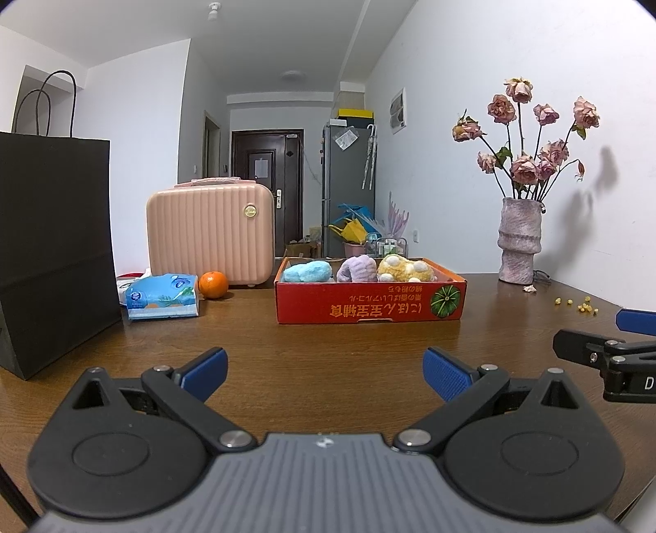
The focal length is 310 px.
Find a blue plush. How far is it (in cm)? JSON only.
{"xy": [315, 271], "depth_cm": 51.8}
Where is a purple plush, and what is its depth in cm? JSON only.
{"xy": [358, 269], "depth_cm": 55.3}
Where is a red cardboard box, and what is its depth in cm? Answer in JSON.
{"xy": [431, 300], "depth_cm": 50.0}
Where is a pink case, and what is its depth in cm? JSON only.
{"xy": [201, 230], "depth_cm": 64.6}
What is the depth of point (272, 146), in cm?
466.0
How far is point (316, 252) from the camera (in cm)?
448.3
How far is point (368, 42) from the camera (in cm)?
240.7
